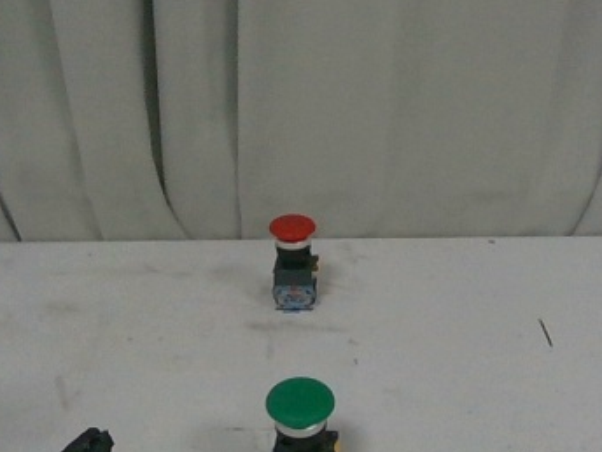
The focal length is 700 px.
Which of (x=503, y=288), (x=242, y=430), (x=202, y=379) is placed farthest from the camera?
(x=503, y=288)

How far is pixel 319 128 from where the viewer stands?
0.635 m

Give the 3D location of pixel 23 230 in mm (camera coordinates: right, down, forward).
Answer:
(-284, 5, 717)

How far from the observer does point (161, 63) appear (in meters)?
0.606

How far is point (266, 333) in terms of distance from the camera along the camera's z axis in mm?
571

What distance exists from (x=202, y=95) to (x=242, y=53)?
0.055m

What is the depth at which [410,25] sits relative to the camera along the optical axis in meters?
0.584

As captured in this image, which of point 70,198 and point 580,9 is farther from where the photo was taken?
point 70,198

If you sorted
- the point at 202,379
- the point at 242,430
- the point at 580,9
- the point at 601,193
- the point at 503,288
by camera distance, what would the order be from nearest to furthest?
the point at 242,430 < the point at 202,379 < the point at 580,9 < the point at 503,288 < the point at 601,193

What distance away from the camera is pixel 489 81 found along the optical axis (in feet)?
1.994

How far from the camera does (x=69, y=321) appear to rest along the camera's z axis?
0.595 meters

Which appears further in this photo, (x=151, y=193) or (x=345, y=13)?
(x=151, y=193)

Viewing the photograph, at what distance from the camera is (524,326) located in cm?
57.1

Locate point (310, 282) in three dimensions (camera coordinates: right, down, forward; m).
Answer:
(0.008, 0.048, 0.587)

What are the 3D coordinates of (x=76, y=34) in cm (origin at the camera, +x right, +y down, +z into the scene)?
(-18.5, -15.8, 58.8)

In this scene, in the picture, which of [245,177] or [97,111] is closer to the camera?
[97,111]

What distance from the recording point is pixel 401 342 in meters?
0.556

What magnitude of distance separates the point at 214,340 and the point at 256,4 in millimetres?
274

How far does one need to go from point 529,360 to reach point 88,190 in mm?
433

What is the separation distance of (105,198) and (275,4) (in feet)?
0.835

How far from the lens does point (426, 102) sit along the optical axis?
62.0 centimetres

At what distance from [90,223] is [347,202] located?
261 mm

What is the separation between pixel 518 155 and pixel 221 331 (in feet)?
1.038
